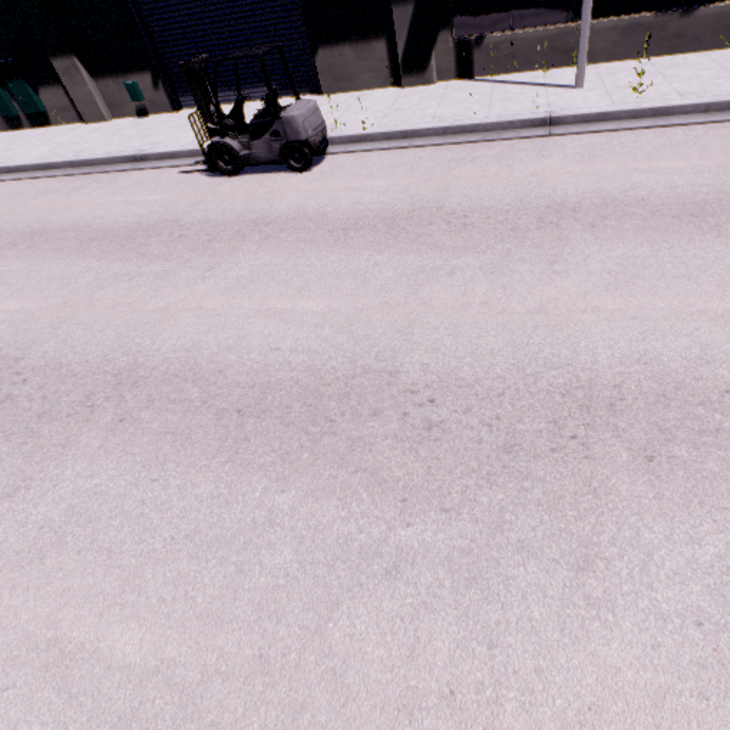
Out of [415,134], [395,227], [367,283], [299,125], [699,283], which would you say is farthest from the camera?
[415,134]

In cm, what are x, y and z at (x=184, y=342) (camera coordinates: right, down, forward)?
(-222, -31, 590)

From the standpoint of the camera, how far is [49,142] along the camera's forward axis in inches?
573

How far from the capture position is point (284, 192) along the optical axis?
8.89m

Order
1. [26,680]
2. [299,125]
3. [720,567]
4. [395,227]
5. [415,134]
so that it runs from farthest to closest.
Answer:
[415,134], [299,125], [395,227], [26,680], [720,567]

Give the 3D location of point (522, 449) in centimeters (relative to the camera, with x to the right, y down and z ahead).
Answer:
(133, 70, 382)

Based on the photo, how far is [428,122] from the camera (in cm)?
963

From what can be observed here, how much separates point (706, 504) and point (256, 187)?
356 inches

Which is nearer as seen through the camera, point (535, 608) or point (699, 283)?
point (535, 608)

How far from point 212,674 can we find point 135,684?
0.51 metres

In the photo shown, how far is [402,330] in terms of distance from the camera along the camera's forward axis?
522 centimetres

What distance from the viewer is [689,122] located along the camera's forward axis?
7.77 metres

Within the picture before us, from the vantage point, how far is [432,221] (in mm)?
6951

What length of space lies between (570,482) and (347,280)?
3840mm

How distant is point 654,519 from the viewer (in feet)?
10.5

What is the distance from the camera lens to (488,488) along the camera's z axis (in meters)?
3.64

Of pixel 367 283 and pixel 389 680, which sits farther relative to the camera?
pixel 367 283

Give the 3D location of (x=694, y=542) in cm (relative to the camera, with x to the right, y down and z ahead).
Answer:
(224, 120, 303)

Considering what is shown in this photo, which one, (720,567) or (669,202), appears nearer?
(720,567)

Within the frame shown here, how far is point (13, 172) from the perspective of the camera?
13256 mm

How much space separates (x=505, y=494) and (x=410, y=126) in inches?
341

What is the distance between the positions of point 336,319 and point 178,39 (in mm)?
13128

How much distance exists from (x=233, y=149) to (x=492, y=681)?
32.7 ft
